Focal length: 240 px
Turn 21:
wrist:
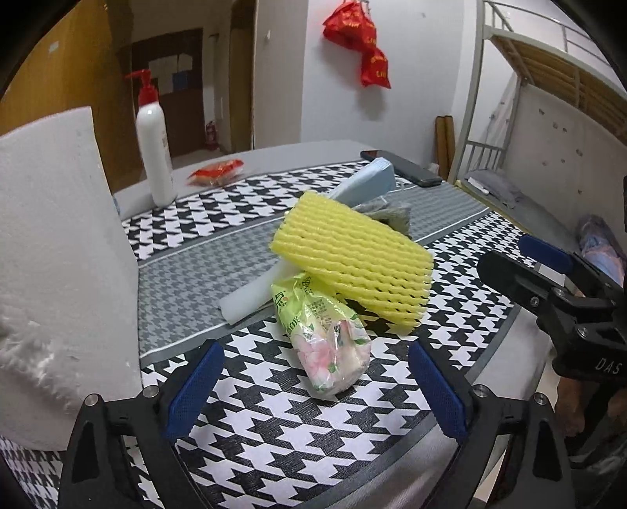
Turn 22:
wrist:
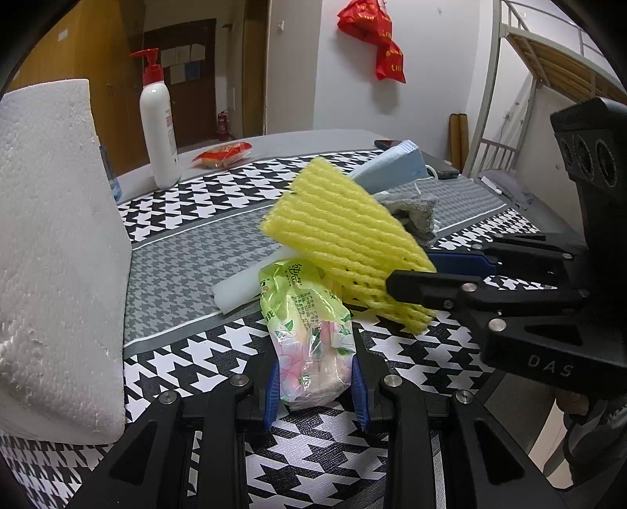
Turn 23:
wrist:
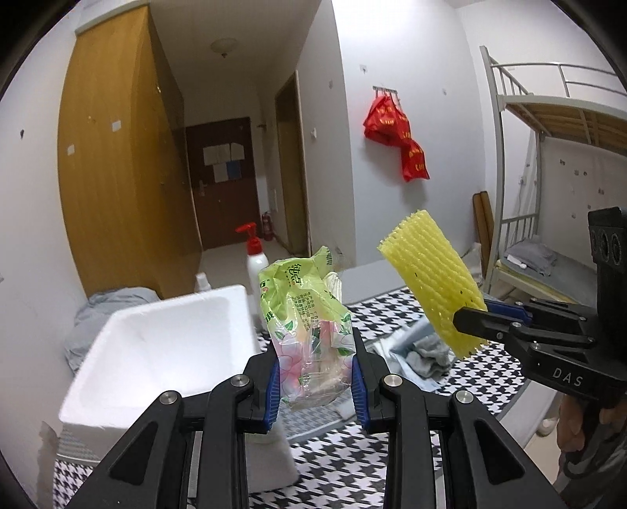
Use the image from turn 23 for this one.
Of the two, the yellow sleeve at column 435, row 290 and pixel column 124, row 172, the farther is pixel column 124, row 172.
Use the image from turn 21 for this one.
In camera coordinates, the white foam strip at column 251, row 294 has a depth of 16.8cm.
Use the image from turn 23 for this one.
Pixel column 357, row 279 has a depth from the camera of 61.7cm.
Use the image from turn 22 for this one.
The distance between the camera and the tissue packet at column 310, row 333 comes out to 10.2cm.
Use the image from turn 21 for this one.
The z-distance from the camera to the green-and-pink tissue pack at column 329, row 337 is 12.6cm.
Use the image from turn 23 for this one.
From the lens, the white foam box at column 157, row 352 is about 24.2cm away.
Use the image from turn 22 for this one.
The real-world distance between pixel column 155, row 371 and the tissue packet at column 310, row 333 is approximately 9.5cm.
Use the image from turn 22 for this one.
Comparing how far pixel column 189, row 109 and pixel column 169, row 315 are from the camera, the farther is pixel column 189, row 109.
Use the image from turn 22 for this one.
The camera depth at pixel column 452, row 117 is 155.5cm.
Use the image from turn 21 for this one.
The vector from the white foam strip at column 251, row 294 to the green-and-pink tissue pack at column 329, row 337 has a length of 7.1cm.
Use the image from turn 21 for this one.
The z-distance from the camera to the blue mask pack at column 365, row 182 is 20.5cm.
